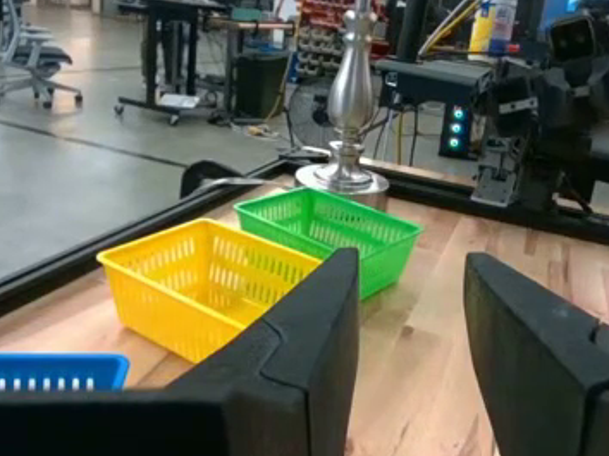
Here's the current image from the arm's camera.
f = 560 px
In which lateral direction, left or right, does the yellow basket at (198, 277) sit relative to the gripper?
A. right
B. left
B.
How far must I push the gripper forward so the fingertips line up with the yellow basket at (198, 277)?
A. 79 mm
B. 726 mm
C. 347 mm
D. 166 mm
C.
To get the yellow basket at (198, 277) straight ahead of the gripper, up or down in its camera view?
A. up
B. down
B.
